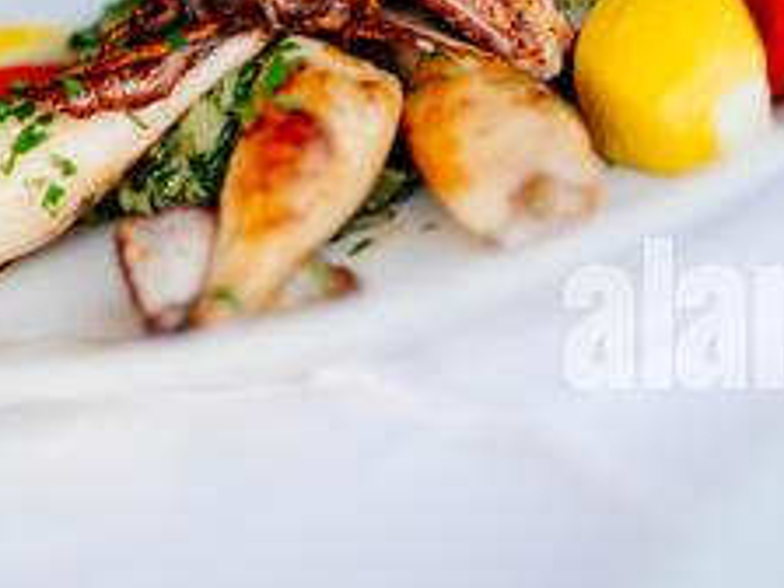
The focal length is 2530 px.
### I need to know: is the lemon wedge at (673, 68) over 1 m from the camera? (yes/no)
no

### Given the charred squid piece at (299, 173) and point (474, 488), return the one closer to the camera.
point (474, 488)

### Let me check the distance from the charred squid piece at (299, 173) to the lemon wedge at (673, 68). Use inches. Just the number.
3.5

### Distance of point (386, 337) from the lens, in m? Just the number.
0.518

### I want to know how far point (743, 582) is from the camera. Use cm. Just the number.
35.8

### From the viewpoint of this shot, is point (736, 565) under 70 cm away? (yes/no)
yes

